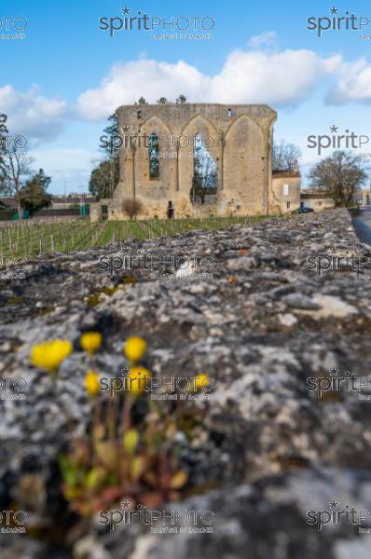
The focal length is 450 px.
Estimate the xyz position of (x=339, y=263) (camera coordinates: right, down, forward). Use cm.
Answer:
(128, -14, 372)

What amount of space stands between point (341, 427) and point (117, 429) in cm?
69

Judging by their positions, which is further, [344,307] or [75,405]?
[344,307]

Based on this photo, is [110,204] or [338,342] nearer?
[338,342]

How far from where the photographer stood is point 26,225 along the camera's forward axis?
35.8 metres

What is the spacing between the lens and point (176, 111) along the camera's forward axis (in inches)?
1853

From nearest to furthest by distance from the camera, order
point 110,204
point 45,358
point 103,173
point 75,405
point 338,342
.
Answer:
point 45,358 → point 75,405 → point 338,342 → point 110,204 → point 103,173

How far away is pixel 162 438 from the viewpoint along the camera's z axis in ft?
4.48

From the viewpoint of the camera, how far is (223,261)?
148 inches

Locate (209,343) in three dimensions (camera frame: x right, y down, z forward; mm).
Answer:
(101, 272, 1914)

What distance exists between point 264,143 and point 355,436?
49849 mm

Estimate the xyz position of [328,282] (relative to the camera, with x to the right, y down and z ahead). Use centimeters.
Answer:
(86, 2, 269)

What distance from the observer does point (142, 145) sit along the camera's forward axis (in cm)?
4709

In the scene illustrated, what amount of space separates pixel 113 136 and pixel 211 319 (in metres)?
63.6

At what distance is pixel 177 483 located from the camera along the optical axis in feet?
3.83

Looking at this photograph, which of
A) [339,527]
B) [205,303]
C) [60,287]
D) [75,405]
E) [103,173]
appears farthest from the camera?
[103,173]

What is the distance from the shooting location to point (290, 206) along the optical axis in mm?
49438

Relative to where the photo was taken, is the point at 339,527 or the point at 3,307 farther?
the point at 3,307

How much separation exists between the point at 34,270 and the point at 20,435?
2.39m

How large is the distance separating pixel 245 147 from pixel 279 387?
49070 mm

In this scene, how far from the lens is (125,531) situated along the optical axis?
3.47ft

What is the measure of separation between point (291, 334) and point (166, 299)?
72cm

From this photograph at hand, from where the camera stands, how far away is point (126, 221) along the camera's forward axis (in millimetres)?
41156
